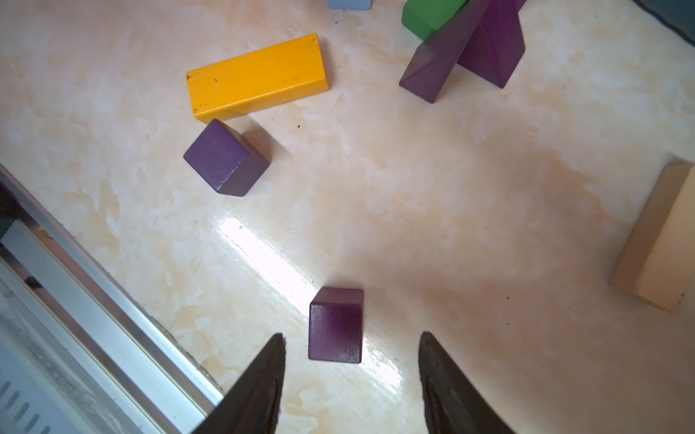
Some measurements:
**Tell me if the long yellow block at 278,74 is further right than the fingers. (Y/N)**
N

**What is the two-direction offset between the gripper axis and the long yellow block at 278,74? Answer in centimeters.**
left by 4.6 centimeters, up by 9.0 centimeters

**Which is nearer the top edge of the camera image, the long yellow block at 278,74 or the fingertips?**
the long yellow block at 278,74

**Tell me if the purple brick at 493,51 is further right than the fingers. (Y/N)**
Y

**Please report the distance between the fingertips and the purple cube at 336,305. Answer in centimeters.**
~3.8 centimeters

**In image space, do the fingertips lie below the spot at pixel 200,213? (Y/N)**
Y

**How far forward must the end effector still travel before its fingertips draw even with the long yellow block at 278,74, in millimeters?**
~111 millimeters

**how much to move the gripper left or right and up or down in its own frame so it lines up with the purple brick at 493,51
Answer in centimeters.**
right by 8.1 centimeters, up by 10.0 centimeters

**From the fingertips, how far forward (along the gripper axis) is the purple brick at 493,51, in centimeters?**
~9.9 centimeters

